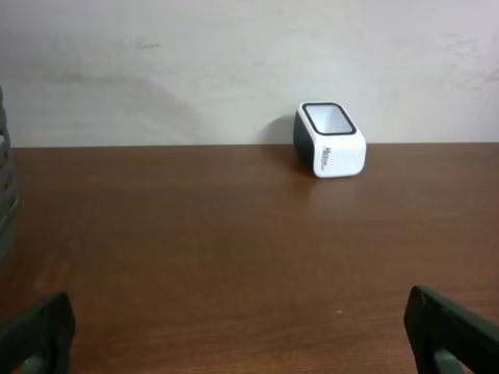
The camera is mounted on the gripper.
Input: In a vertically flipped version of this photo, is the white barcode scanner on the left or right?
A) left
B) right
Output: B
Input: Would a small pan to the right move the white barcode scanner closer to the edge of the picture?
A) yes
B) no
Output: B
